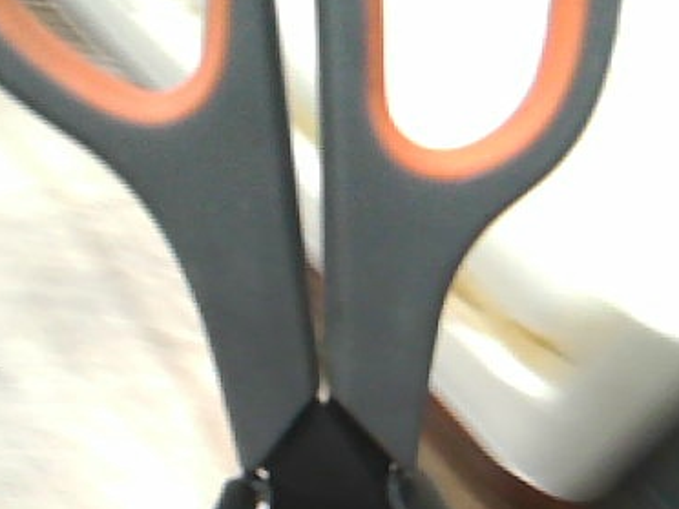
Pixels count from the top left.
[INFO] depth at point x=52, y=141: 36 cm.
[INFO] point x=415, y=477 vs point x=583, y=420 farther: Point x=583, y=420.
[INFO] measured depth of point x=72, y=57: 10 cm.
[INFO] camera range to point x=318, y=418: 10 cm.
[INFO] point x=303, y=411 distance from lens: 10 cm.
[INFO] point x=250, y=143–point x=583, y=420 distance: 13 cm.
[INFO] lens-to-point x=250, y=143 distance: 10 cm.
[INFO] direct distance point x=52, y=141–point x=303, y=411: 28 cm.
